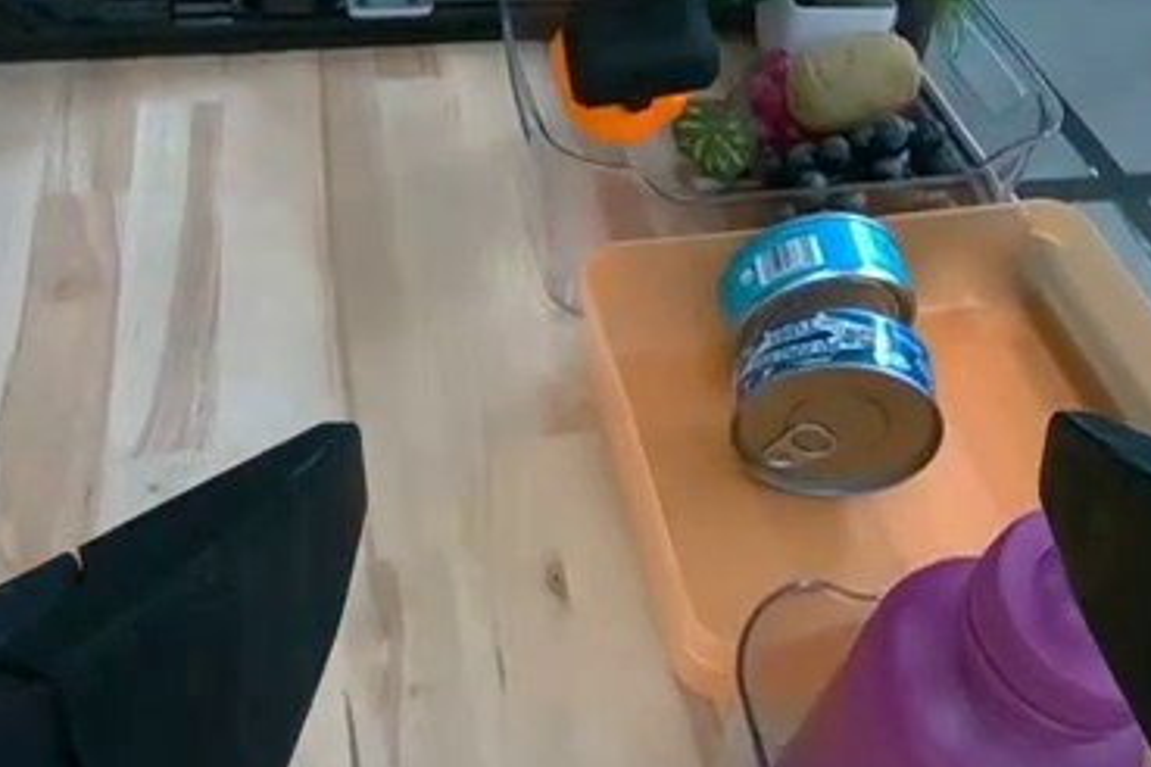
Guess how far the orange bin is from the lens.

roughly 0.52 m

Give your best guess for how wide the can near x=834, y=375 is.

roughly 0.08 m

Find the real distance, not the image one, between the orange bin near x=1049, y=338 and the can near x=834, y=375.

roughly 0.19 m

